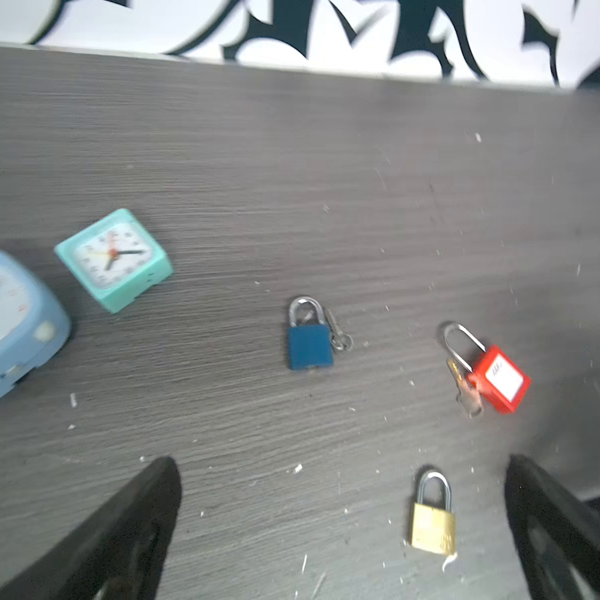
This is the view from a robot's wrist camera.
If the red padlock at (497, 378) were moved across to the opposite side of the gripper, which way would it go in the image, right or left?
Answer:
left
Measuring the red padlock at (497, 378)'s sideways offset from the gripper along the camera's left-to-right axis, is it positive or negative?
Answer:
positive
